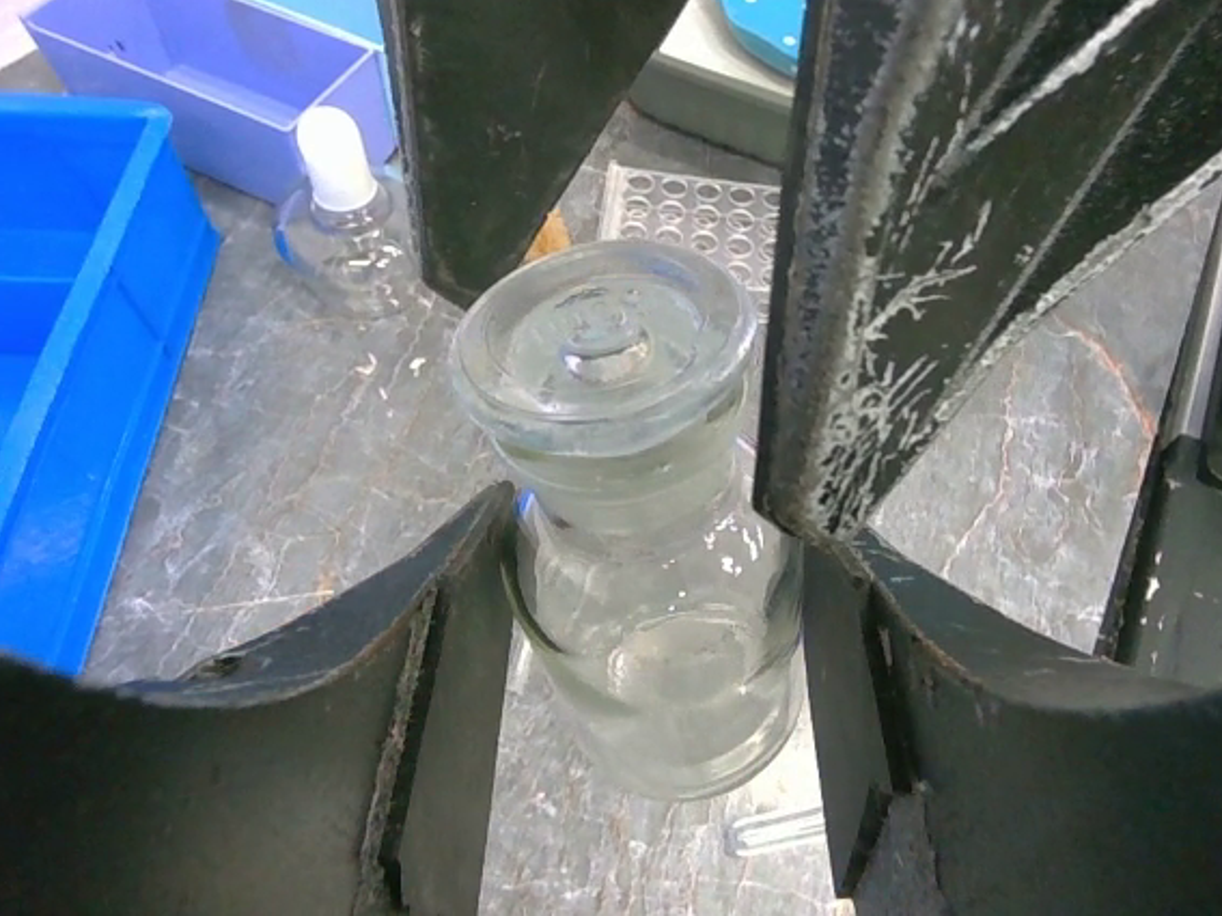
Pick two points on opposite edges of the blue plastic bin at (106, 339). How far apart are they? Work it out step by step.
True size ≈ 24.0 cm
Edges: (93, 102), (93, 630)
Apparent size = 630 - 102 = 528 px
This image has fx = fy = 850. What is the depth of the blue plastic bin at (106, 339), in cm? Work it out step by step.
Depth = focal length · true size / apparent size = 850 · 24.0 / 528 = 38.6 cm
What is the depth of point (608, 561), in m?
0.111
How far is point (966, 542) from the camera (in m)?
0.407
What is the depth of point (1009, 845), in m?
0.063
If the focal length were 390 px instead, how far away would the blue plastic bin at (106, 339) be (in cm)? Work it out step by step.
Depth = focal length · true size / apparent size = 390 · 24.0 / 528 = 17.7 cm
